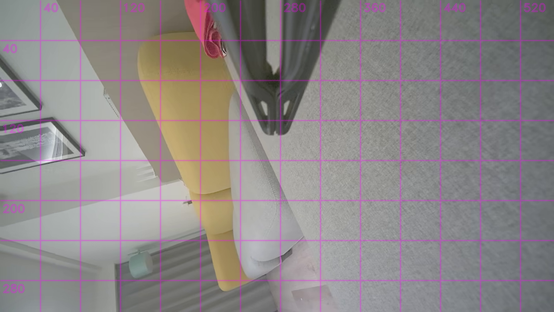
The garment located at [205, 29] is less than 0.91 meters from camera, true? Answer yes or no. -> Yes.
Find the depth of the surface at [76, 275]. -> About 2.54 meters.
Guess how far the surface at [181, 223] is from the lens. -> About 2.80 meters.
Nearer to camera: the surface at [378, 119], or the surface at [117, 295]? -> The surface at [378, 119].
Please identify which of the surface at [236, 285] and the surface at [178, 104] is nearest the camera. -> The surface at [178, 104].
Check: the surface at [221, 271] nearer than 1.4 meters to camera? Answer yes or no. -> No.
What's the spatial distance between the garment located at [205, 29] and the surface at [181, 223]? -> About 2.87 meters.
